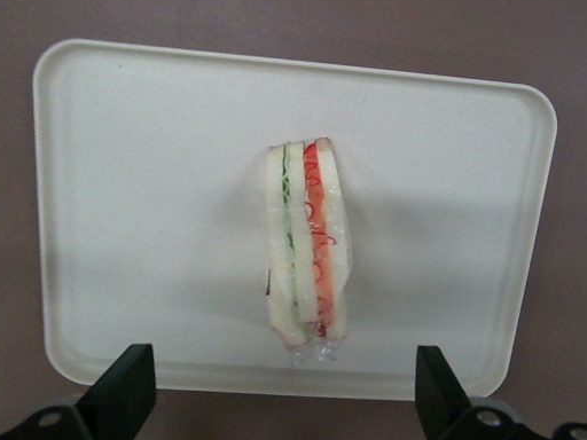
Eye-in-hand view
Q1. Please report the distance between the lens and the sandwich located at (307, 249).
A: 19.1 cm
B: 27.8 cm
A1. B

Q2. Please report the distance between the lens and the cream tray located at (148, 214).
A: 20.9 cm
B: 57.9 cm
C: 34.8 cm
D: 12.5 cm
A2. C

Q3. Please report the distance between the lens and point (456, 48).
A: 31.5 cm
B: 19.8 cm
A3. A

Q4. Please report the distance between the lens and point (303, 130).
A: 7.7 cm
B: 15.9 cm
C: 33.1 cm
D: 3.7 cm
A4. C

